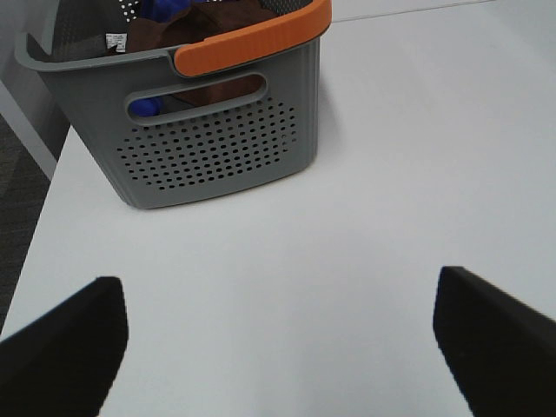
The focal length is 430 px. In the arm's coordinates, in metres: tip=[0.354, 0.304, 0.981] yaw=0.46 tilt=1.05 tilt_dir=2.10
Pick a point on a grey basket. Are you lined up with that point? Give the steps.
Grey basket: pixel (217, 147)
Where the gripper would land if lowered vertically: below the picture
Gap right in the picture ≈ -0.072 m
Gap up in the picture ≈ 0.241 m
Picture right, in the arm's axes = (cos(yaw), sin(yaw)) = (cos(0.46), sin(0.46)) = (0.896, 0.444)
Picture up, in the arm's axes = (-sin(yaw), cos(yaw)) = (-0.444, 0.896)
Move = gap right × picture right + gap up × picture up = -0.072 × (0.896, 0.444) + 0.241 × (-0.444, 0.896) = (-0.172, 0.184) m
Target = tip + move = (0.354, 0.304) + (-0.172, 0.184) = (0.182, 0.488) m
Length of the move = √((-0.172)² + 0.184²) = 0.252 m
Lined up (within 0.02 m)? 0.252 ≥ 0.02, so no
